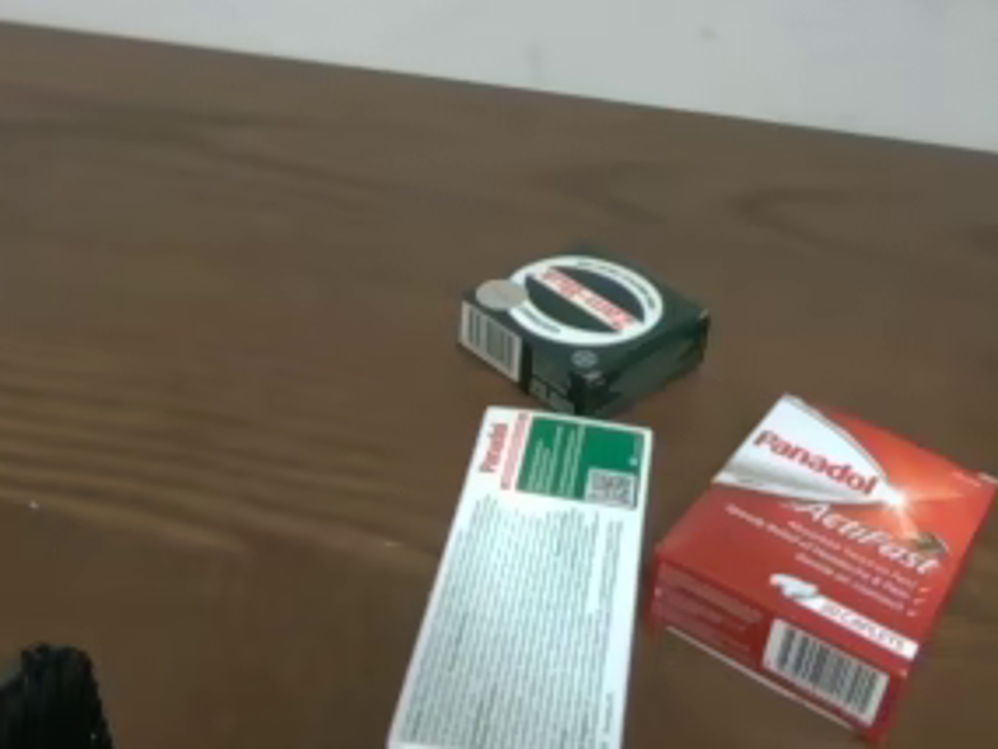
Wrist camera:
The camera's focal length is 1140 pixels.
Based on the photo, is the red Panadol box @ 814,551 narrow enough to grip with fingers that open to 4 centimeters? (Y/N)
N
Determine whether the red Panadol box @ 814,551 must move left or right to become horizontally centred in the image.
left
